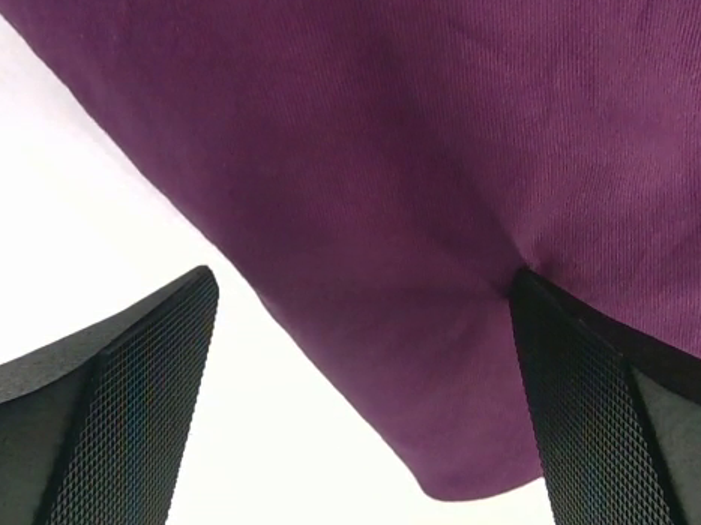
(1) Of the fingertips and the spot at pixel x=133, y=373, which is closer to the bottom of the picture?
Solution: the spot at pixel x=133, y=373
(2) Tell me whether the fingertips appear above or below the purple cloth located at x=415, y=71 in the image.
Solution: below
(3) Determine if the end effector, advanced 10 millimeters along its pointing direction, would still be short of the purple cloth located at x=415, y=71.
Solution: yes
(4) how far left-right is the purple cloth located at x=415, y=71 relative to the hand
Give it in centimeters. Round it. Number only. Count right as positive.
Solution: +1
